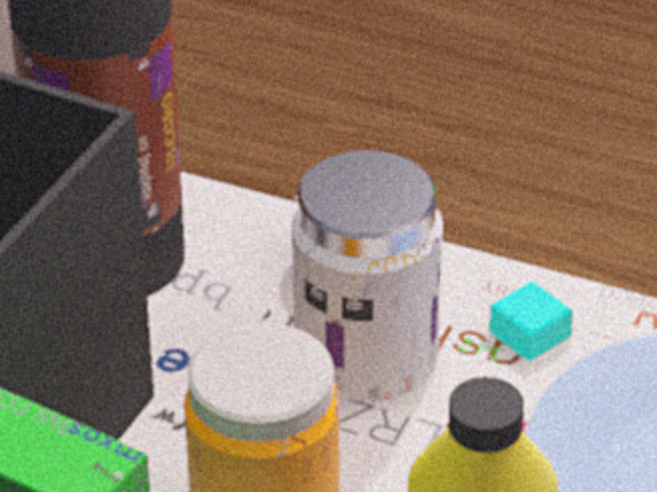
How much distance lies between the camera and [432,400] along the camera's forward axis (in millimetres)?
1180

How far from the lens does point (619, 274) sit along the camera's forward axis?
2.248 m

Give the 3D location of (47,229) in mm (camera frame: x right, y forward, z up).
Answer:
(-117, 1032, 7)

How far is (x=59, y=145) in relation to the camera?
110.3cm

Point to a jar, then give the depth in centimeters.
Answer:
[368,272], 112.0 centimeters

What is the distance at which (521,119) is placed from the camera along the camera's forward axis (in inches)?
95.59

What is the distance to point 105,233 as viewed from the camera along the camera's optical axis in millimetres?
1083

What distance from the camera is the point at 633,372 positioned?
117.3 centimetres

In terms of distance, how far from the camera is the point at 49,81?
1.151 meters

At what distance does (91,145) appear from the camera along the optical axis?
1056mm
